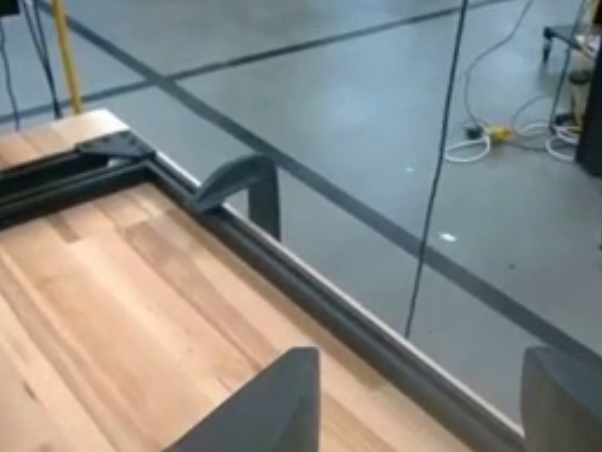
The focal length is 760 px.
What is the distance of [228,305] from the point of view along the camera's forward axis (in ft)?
1.994

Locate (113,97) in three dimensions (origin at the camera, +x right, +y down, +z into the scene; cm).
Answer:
(-72.6, -50.5, 305.1)

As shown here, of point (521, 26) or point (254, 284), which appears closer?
point (254, 284)

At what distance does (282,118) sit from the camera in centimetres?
288.7

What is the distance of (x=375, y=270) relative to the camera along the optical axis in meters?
2.059

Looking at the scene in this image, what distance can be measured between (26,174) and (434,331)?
1285 mm

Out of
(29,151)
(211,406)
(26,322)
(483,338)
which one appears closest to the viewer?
(211,406)

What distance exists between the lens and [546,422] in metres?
0.092

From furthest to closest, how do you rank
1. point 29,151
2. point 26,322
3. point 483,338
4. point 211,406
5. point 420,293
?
point 420,293 → point 483,338 → point 29,151 → point 26,322 → point 211,406

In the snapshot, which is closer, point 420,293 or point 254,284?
point 254,284

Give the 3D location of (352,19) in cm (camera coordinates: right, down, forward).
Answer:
(27.0, -103.7, 382.9)

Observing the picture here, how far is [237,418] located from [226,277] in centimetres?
56.2

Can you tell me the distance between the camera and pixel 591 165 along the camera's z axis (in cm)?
247.0

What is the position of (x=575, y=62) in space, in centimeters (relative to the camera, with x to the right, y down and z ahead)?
(115.6, -68.8, 310.7)

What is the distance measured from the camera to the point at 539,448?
9.3 cm

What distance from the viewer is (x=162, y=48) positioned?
11.467 ft

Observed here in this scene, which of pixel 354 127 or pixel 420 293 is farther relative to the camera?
pixel 354 127

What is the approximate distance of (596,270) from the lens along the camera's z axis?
2042 mm

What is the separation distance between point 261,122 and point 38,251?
7.278ft

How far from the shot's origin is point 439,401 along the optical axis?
50.8 cm

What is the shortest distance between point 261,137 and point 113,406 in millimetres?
2279

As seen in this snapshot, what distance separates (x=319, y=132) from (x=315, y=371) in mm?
2717

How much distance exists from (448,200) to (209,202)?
175.9 centimetres
